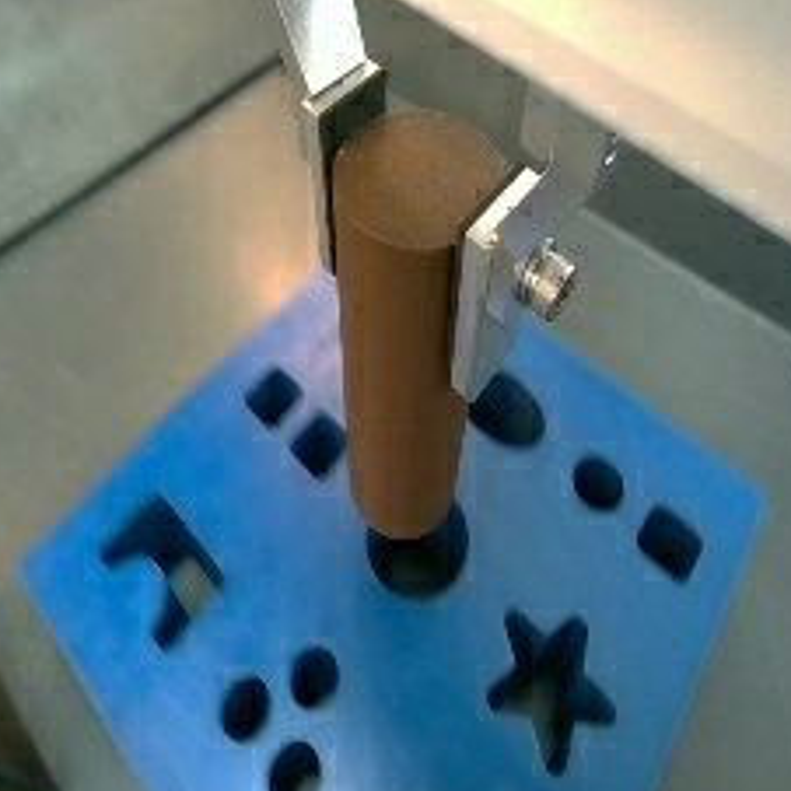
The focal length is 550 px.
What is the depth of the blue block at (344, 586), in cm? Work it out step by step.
True size: about 24.8 cm
Edge pixels: (96, 490), (680, 717)
Size in the image = sqrt((680 - 96)^2 + (717 - 490)^2) = 627 px
Distance = focal length * true size / size in the image = 550 * 24.8 / 627 = 21.8 cm
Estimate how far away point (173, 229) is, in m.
0.412
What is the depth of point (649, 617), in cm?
21.3
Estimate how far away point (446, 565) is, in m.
0.265
